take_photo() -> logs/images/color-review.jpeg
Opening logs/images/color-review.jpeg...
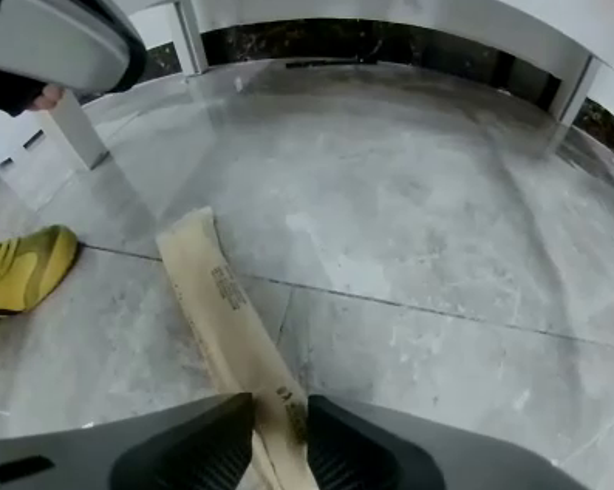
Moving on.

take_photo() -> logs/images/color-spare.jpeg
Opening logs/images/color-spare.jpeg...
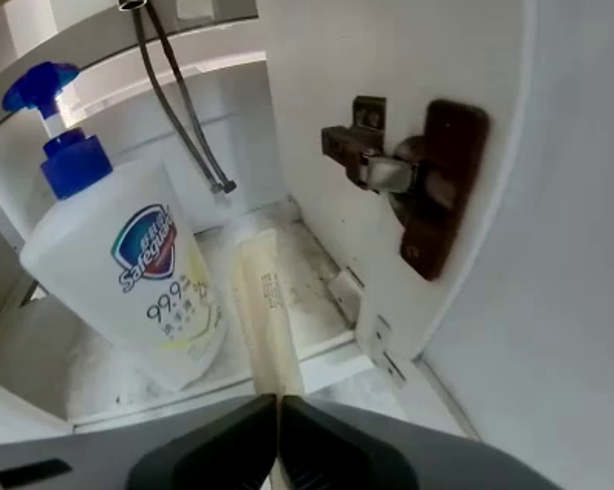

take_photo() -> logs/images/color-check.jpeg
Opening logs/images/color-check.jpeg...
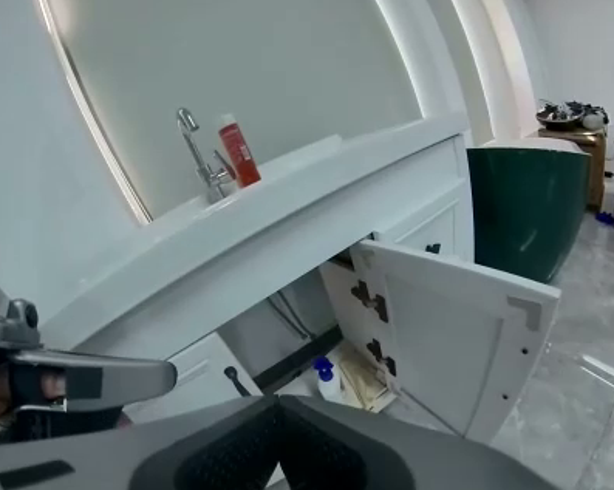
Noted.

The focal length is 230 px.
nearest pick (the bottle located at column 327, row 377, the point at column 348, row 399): the bottle located at column 327, row 377
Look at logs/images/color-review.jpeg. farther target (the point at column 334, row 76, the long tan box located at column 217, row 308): the point at column 334, row 76
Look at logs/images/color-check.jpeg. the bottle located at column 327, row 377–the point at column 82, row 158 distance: 36 in
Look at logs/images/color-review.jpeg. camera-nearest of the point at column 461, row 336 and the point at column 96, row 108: the point at column 461, row 336
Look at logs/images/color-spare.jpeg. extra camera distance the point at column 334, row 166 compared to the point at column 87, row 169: 4 in
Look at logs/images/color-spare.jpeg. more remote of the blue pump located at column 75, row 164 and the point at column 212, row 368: the point at column 212, row 368
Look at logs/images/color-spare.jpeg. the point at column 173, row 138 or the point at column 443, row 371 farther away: the point at column 173, row 138
